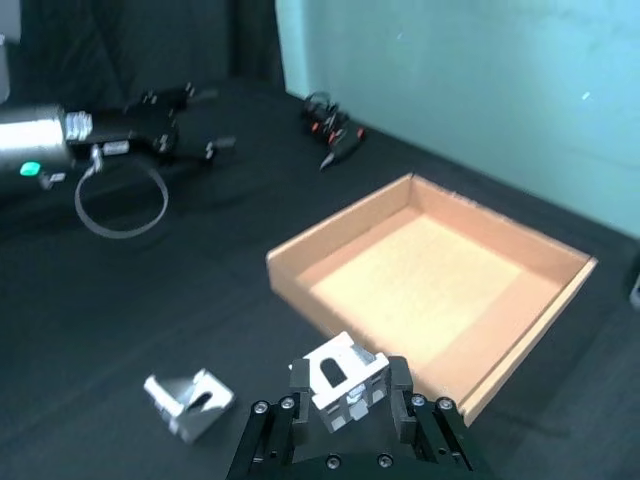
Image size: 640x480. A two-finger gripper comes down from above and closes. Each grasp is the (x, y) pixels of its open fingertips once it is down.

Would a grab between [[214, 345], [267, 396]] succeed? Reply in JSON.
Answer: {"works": false, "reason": "misses"}

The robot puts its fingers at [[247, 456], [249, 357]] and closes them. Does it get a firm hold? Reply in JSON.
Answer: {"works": false, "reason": "misses"}

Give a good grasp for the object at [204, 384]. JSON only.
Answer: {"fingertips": [[167, 372], [209, 448]]}

